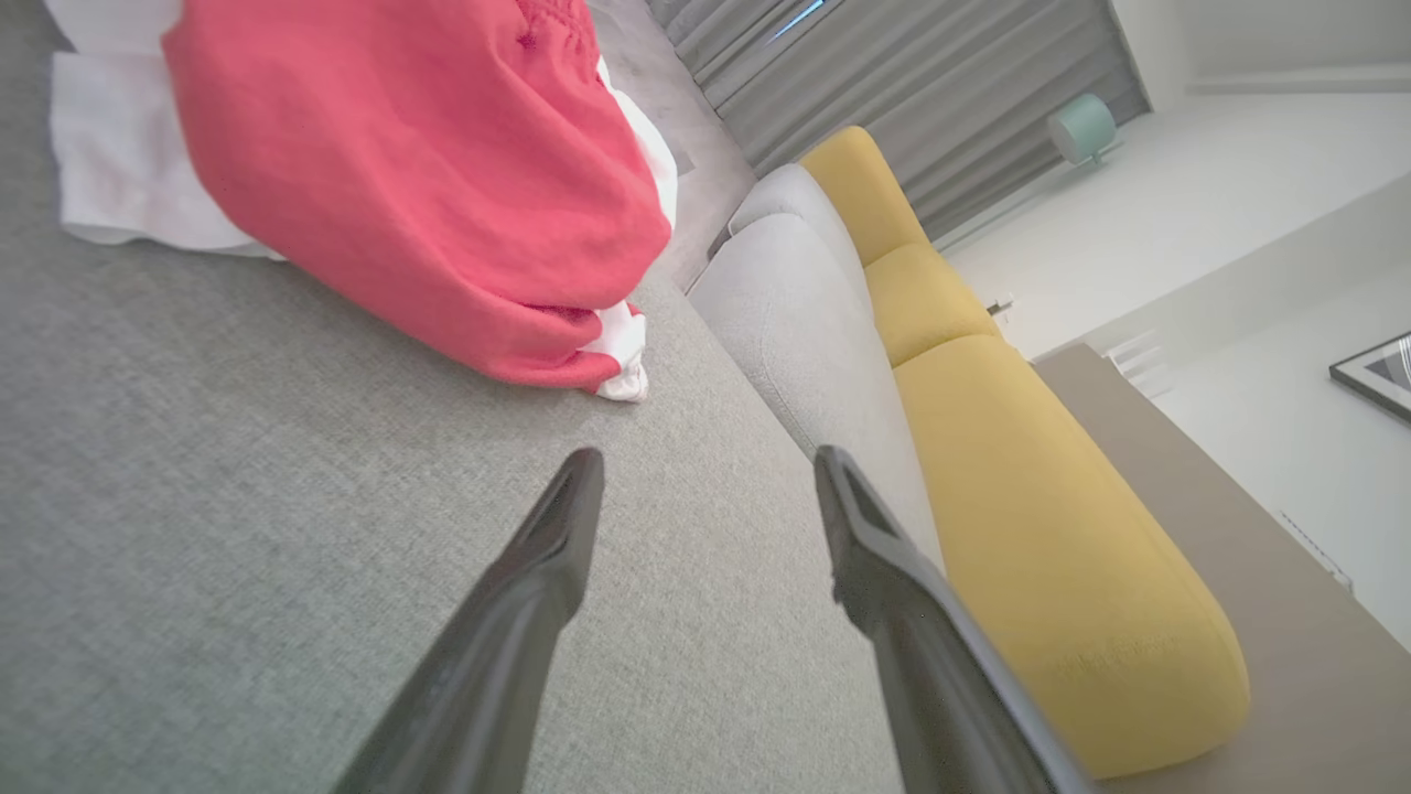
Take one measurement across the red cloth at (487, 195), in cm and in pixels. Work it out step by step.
True size ≈ 12.9 cm
Endpoints: (211, 195), (656, 195)
Apparent size = 656 - 211 = 445 px
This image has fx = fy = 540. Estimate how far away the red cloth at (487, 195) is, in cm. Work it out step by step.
Distance from the camera = focal length · true size / apparent size = 540 · 12.9 / 445 = 15.7 cm
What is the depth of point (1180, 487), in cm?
117.4
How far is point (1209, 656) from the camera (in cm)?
69.0
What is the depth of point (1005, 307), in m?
2.265
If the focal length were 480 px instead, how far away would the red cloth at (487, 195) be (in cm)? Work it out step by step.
Distance from the camera = focal length · true size / apparent size = 480 · 12.9 / 445 = 13.9 cm
